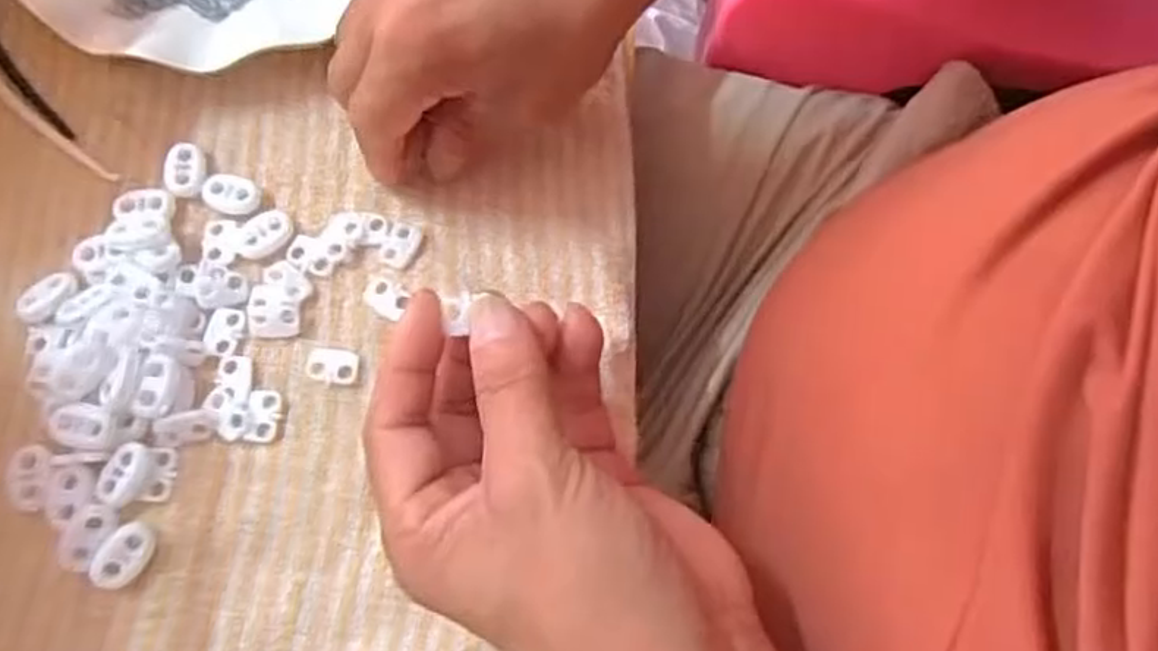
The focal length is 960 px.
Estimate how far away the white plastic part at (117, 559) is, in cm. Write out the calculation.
Edge pixels: (148, 524), (97, 587)
Real size ≈ 2.7 cm
Size in pixels = √((148 - 97)² + (587 - 524)²) = 81 px
Distance from the camera = focal length · real size / size in pixels = 960 · 2.7 / 81 = 32.0 cm
